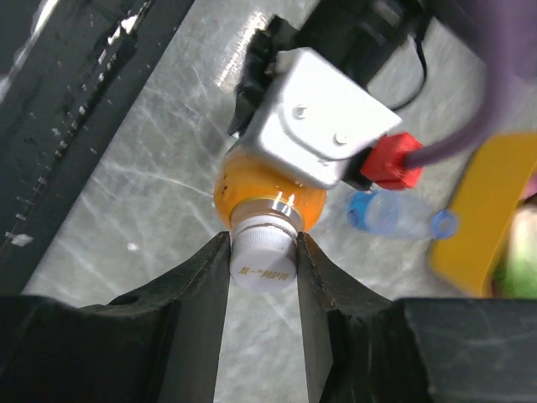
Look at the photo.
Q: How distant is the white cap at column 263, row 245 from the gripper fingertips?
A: ~0.7 in.
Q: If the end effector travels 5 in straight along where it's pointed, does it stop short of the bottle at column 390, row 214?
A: Yes.
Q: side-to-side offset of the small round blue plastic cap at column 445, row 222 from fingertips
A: Right by 7.7 in.
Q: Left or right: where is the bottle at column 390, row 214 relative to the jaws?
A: Right.
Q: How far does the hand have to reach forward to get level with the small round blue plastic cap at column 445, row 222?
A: ~5.3 in.
